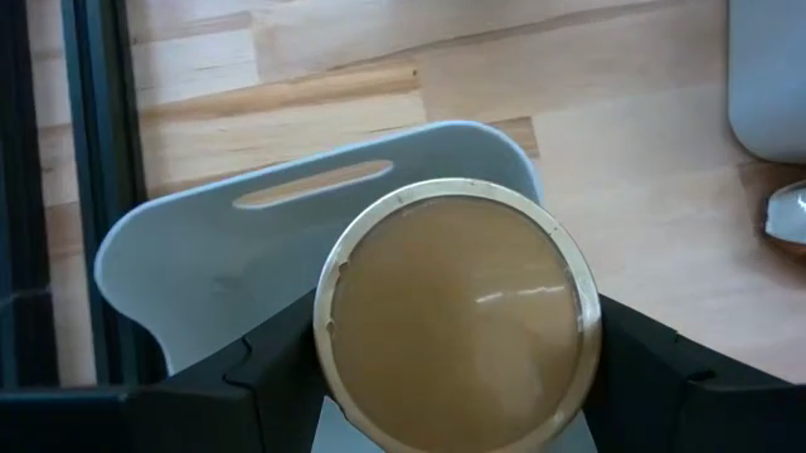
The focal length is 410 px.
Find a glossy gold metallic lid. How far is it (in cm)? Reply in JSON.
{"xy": [457, 316], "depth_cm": 8.2}
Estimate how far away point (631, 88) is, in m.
0.209
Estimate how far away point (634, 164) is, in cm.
20.5
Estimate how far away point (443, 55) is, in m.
0.214
